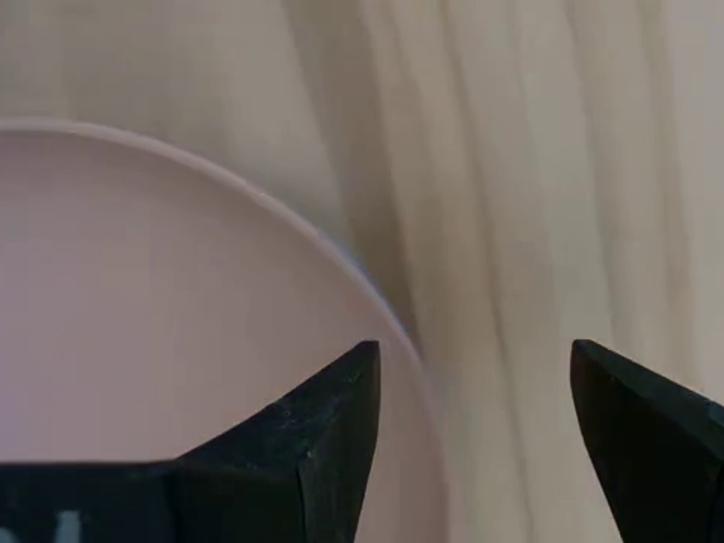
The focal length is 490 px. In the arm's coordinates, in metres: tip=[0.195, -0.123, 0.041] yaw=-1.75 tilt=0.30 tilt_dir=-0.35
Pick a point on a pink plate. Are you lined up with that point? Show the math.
Pink plate: pixel (159, 299)
Spot straight below the gripper: (462, 322)
Offset right in the picture ~ -0.093 m
Offset up in the picture ~ 0.008 m
Picture right, in the arm's axes = (cos(yaw), sin(yaw)) = (cos(-1.75), sin(-1.75)) = (-0.178, -0.984)
Picture up, in the arm's axes = (-sin(yaw), cos(yaw)) = (0.984, -0.178)
Move = offset right * picture right + offset up * picture up = -0.093 * (-0.178, -0.984) + 0.008 * (0.984, -0.178) = (0.024, 0.090) m
Target = tip + move = (0.195, -0.123) + (0.024, 0.090) = (0.219, -0.033) m
Distance to move = sqrt(0.024**2 + 0.090**2) = 0.093 m
Lined up (within 0.02 m)? 0.093 >= 0.02, so no
